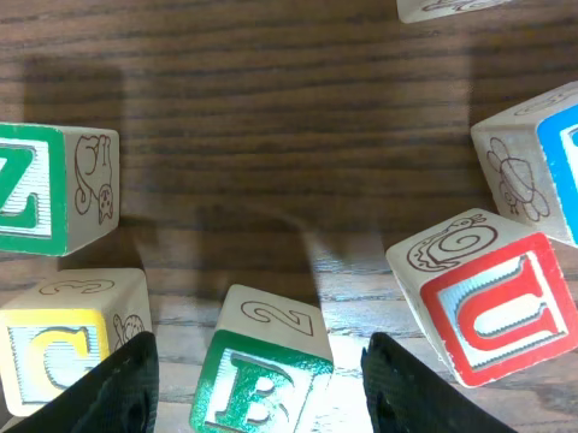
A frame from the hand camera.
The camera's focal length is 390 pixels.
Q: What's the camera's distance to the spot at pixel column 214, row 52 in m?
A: around 0.108 m
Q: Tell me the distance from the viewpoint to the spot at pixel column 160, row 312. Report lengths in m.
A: around 0.123 m
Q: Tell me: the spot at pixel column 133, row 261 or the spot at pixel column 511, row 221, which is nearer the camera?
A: the spot at pixel column 511, row 221
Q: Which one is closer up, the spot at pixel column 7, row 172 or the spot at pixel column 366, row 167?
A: the spot at pixel column 7, row 172
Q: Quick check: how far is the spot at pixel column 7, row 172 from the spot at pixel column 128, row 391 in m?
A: around 0.056 m
